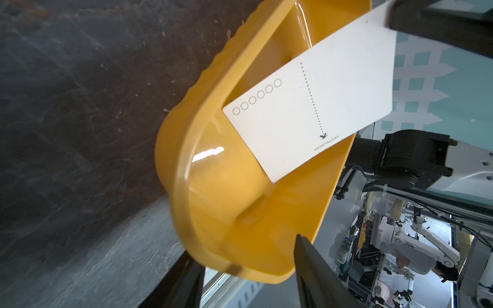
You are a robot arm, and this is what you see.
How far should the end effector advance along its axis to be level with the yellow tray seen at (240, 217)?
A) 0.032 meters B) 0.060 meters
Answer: B)
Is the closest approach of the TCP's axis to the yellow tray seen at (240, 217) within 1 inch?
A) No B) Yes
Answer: A)
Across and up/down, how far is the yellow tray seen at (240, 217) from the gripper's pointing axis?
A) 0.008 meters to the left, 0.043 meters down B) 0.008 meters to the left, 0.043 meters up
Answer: A)
